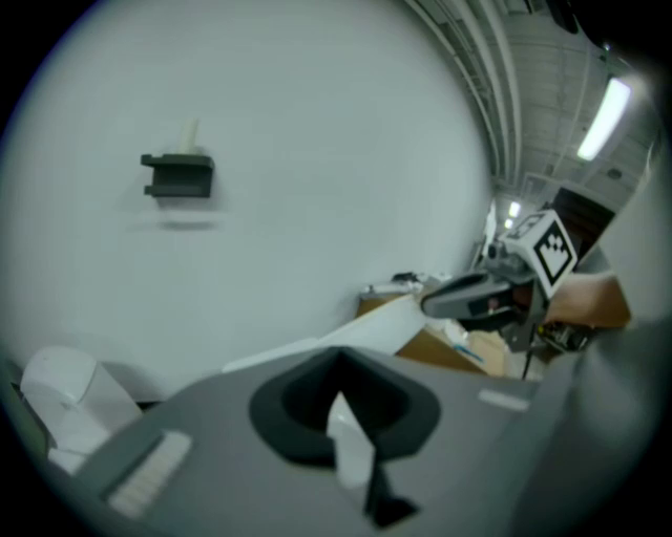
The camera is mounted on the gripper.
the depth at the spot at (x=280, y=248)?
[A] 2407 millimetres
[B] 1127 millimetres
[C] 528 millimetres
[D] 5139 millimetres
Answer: C
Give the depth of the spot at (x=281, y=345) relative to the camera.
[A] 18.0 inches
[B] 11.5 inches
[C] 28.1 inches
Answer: C
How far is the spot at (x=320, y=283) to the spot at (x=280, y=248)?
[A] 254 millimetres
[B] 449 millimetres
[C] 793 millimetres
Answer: A
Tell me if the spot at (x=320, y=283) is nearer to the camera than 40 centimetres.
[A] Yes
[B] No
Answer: B
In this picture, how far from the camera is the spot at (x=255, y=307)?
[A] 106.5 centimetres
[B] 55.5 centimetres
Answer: B
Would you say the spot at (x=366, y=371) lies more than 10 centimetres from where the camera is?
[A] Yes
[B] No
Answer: B
